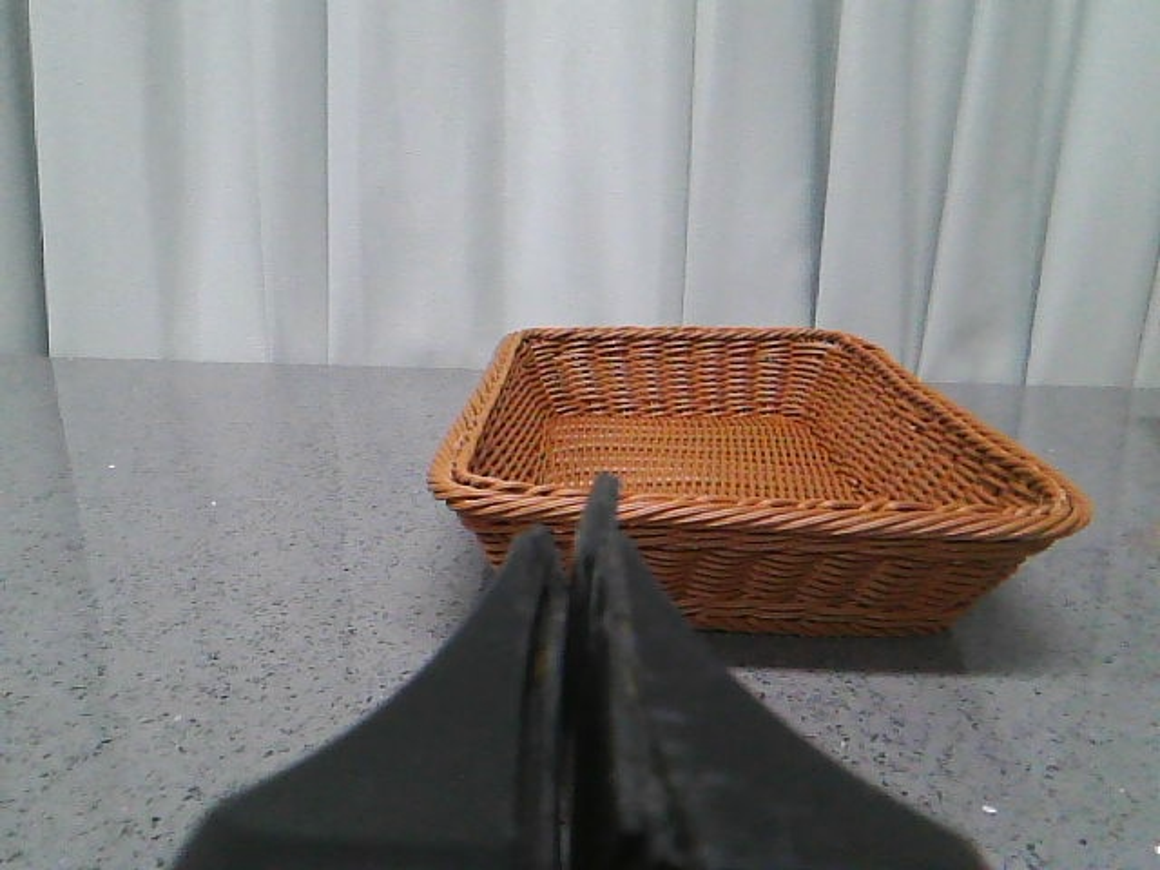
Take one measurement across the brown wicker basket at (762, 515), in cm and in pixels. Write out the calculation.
Physical size ≈ 24.0 cm
Edge pixels: (432, 464), (1082, 494)
Size in pixels = √((1082 - 432)² + (494 - 464)²) = 651 px
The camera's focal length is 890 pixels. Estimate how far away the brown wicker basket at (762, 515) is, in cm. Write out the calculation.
Distance from the camera = focal length × physical size / size in pixels = 890 × 24.0 / 651 = 32.8 cm
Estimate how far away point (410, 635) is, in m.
0.349
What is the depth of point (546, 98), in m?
0.742
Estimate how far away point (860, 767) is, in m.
0.278
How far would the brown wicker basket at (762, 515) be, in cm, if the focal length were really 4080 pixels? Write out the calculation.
Distance from the camera = focal length × physical size / size in pixels = 4080 × 24.0 / 651 = 150.4 cm
